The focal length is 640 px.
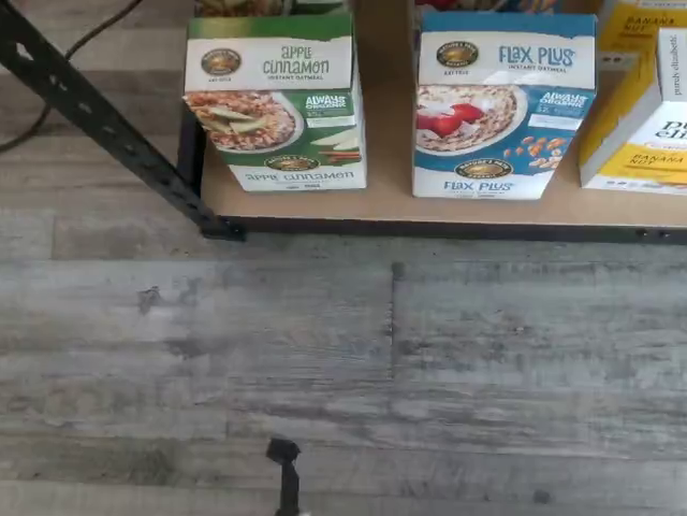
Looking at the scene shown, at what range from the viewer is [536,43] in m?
0.457

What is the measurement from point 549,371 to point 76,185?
0.579 m

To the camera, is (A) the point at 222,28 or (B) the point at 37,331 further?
(B) the point at 37,331

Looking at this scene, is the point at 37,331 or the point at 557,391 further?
the point at 37,331

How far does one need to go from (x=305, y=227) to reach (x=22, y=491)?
425mm

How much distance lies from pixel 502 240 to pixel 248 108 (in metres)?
0.348

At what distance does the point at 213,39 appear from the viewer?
0.480m

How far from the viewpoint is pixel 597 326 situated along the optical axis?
0.690 meters

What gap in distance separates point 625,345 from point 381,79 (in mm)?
379

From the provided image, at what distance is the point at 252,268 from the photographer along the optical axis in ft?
2.412

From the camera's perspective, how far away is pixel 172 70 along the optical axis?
0.785 m

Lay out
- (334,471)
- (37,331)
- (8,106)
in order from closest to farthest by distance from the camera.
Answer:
(334,471) < (37,331) < (8,106)

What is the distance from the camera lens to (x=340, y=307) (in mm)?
717

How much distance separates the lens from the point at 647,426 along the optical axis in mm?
668

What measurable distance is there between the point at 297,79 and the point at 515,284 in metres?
0.356

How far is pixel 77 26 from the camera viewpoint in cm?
80.9

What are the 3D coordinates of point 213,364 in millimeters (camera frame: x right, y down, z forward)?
(-155, 105, 719)

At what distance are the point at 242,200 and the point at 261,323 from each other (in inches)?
5.62

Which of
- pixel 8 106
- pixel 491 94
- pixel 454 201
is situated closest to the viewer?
pixel 491 94

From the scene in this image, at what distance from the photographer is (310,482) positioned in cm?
68.8

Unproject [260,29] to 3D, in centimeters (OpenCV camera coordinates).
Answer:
(-6.8, -17.7, 48.0)

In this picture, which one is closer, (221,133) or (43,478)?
(221,133)

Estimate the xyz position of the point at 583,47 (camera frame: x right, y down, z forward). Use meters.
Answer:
(0.161, -0.155, 0.455)
